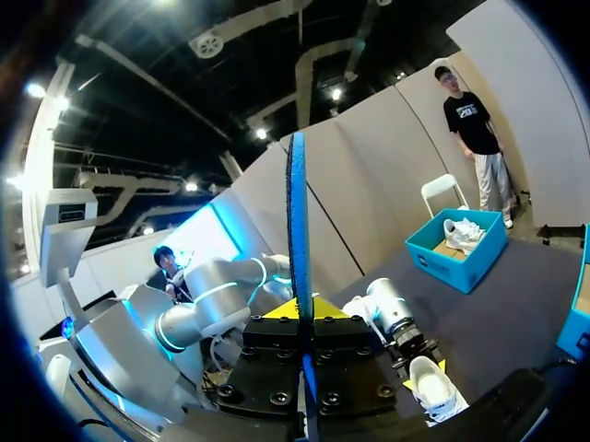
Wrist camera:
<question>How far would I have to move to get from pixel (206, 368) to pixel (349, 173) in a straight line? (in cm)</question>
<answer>337.5cm</answer>
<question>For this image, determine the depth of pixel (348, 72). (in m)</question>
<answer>3.937m</answer>
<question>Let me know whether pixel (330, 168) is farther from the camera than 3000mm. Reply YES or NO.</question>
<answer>NO</answer>
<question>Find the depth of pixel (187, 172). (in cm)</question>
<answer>487.2cm</answer>
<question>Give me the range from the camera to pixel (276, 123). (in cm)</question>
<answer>495.1cm</answer>
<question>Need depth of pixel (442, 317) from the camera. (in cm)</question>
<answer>46.3cm</answer>
